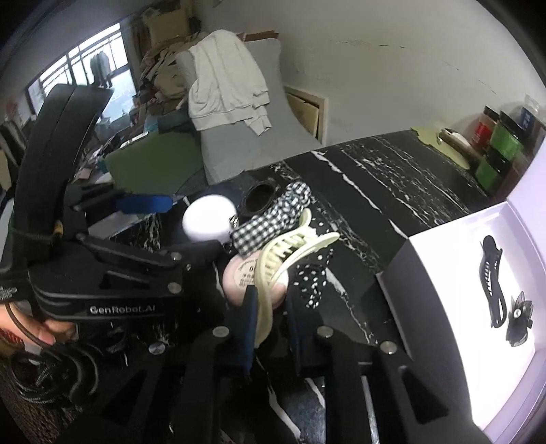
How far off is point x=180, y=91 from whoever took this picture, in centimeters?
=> I'd estimate 143.7 cm.
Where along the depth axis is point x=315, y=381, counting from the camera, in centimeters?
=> Somewhere near 12.0 cm.
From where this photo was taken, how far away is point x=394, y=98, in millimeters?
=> Maybe 435 mm.
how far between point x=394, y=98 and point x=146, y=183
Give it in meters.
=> It comes to 1.052 m.
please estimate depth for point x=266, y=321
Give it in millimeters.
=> It's about 125 mm away.
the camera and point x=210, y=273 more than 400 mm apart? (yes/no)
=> no
